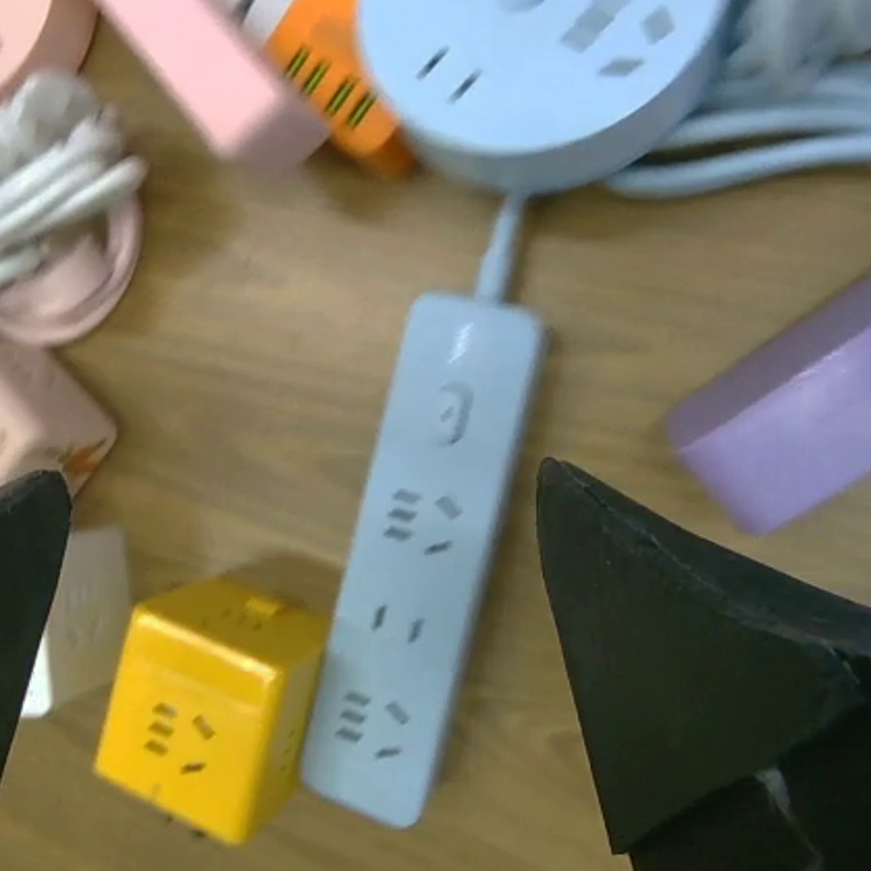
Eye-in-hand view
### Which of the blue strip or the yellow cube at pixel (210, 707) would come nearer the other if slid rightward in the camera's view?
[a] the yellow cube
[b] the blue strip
[a] the yellow cube

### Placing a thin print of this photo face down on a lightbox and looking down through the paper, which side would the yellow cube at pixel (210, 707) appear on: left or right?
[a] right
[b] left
[a] right

